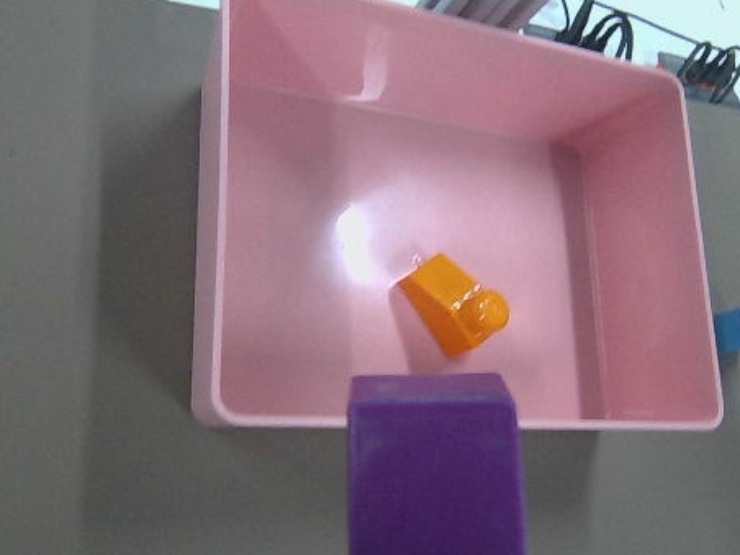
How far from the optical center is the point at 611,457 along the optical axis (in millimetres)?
553

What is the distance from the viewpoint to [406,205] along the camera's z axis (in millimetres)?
539

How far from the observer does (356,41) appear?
18.78 inches

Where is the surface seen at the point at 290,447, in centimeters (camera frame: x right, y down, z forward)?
(-4.8, 10.4, 46.0)

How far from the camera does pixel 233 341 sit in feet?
1.512

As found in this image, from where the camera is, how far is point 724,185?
2.250 feet

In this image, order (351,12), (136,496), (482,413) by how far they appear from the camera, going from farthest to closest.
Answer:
(351,12), (136,496), (482,413)

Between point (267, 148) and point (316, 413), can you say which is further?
point (267, 148)

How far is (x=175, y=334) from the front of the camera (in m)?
0.451

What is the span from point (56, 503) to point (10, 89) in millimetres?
240

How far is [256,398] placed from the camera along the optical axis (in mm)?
457

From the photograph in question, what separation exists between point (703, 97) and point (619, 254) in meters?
0.328

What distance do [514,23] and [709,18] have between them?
0.519m

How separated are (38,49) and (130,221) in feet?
0.386

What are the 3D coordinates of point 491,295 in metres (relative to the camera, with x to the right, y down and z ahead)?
(0.079, 0.012, 0.492)

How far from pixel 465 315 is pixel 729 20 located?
664 millimetres

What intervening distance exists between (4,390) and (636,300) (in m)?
0.414

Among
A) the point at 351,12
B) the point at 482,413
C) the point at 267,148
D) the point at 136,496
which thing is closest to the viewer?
the point at 482,413

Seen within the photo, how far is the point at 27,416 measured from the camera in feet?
1.340

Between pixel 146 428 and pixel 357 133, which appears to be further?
pixel 357 133

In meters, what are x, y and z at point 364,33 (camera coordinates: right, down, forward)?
(-0.003, -0.147, 0.471)

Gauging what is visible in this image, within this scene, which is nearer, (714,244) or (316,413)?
(316,413)

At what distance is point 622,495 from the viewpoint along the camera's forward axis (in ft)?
1.801
